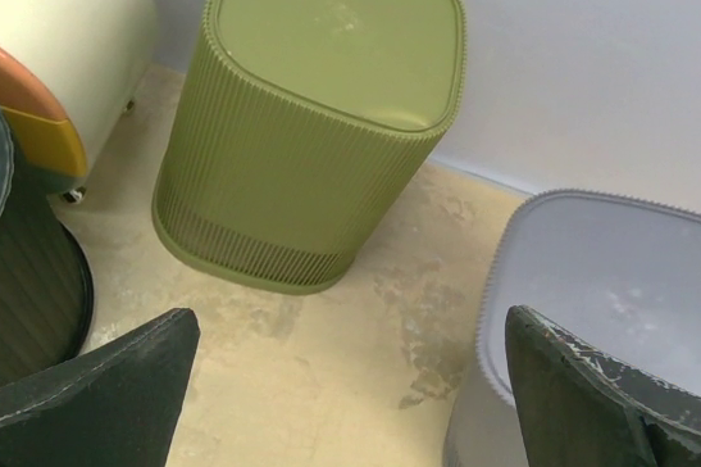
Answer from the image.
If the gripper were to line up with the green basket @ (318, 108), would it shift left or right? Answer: left
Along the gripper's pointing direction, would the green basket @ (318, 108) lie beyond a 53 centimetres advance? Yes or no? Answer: No.
